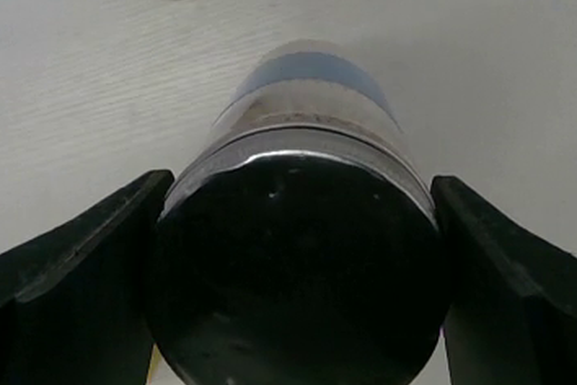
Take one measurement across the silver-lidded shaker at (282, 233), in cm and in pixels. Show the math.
Real size ≈ 5.4 cm
Endpoints: (185, 169), (438, 337)
Size in pixels = √((438 - 185)² + (337 - 169)²) = 304 px
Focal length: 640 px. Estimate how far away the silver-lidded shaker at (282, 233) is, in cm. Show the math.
Distance from the camera = focal length × real size / size in pixels = 640 × 5.4 / 304 = 11.4 cm
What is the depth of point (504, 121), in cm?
37.6
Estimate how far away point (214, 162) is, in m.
0.11
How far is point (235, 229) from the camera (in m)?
0.11
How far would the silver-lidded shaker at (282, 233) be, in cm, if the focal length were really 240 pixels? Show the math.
Distance from the camera = focal length × real size / size in pixels = 240 × 5.4 / 304 = 4.3 cm
